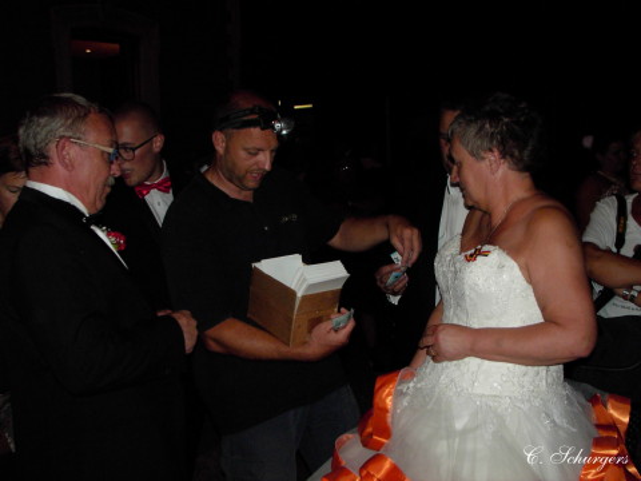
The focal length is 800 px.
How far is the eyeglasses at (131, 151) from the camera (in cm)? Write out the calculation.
Edges: (117, 146), (156, 136)
Physical span ≈ 11.9 cm
Span in the image = √((156 - 117)² + (146 - 136)²) = 40 px
Depth = focal length × physical span / span in the image = 800 × 11.9 / 40 = 238.0 cm
